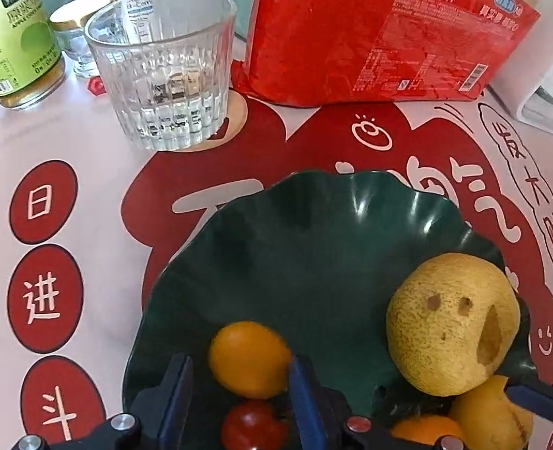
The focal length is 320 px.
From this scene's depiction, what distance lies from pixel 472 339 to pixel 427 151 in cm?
17.4

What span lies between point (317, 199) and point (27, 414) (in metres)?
0.198

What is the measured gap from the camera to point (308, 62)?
0.188 meters

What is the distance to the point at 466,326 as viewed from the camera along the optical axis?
0.107m

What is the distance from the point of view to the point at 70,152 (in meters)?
0.186

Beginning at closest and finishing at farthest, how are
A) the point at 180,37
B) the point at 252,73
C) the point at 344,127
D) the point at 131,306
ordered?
the point at 180,37, the point at 131,306, the point at 252,73, the point at 344,127

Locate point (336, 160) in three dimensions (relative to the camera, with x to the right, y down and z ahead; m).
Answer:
(0.041, -0.044, 0.213)

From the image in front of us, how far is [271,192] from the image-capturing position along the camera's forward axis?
0.526 ft

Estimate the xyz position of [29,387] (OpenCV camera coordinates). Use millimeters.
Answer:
(-132, 82, 116)

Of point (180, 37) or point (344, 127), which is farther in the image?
point (344, 127)

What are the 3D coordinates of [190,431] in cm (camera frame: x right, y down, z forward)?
(-3.6, 8.7, 11.2)

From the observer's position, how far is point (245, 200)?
6.06 inches

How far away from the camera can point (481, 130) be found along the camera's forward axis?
27.8 centimetres

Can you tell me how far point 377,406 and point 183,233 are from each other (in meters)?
0.139

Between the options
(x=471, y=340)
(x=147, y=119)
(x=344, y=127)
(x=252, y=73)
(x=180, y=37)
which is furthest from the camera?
(x=344, y=127)

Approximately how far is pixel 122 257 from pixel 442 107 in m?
0.312

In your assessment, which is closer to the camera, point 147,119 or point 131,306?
point 131,306

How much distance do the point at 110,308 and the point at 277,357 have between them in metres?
0.094

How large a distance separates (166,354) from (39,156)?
177 mm

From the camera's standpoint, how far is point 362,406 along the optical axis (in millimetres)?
136

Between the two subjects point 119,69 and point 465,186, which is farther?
point 465,186

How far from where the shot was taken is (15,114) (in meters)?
0.198

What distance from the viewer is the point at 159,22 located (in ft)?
0.644
